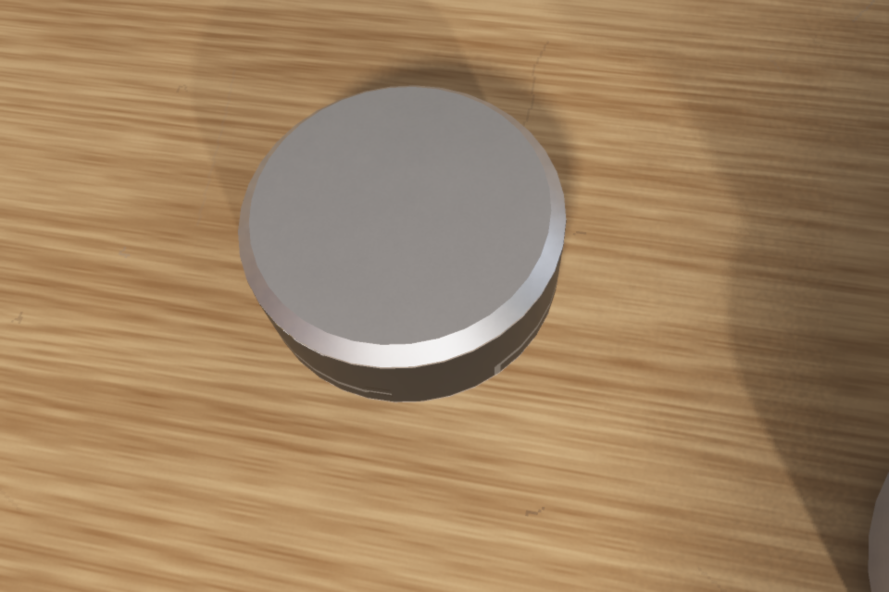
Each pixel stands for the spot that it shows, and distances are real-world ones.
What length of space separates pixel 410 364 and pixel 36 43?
20.0 cm

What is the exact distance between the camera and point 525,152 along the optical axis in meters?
0.198

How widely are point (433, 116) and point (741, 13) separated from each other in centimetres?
12.8

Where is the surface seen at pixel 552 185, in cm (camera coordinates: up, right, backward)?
(2.8, 2.8, -19.5)

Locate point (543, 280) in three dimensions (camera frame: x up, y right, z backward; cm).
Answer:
(0.4, 2.4, -18.5)

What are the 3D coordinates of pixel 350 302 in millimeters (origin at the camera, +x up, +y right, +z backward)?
(-1, -23, -182)

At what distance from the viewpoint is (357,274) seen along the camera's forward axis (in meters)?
0.185

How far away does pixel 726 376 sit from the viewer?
205 millimetres

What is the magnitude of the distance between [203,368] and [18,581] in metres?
0.069

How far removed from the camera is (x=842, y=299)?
0.213 metres

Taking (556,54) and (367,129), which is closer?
(367,129)

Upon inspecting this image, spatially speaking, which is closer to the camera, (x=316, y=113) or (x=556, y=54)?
(x=316, y=113)

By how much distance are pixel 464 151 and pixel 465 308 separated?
4.6cm

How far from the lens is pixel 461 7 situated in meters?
0.269

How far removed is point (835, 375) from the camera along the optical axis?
20.3 cm

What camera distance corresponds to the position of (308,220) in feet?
0.632

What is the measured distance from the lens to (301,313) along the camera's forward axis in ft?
0.595

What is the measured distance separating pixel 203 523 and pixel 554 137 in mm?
154

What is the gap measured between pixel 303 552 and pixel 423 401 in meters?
0.049

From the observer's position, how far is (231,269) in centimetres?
22.8

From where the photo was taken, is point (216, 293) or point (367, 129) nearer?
point (367, 129)

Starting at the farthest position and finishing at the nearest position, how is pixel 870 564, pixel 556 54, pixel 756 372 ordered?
pixel 556 54
pixel 756 372
pixel 870 564

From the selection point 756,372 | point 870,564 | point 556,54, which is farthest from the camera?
point 556,54
